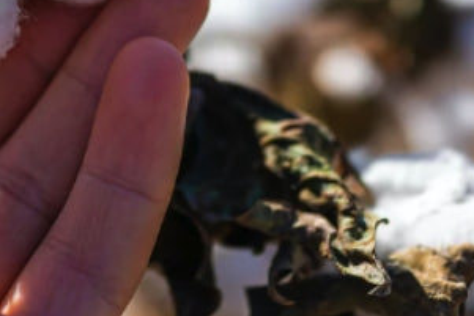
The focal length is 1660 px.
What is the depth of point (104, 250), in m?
0.319
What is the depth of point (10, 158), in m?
0.336
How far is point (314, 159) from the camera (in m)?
0.321
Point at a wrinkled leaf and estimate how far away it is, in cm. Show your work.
Position in the image: (263, 198)
Edges: (188, 126), (380, 293)
Size in pixels = √((380 - 188)² + (293 - 126)²) = 254 px
Actual size ≈ 5.0 cm
Depth = focal length · actual size / size in pixels = 1660 · 5.0 / 254 = 32.7 cm
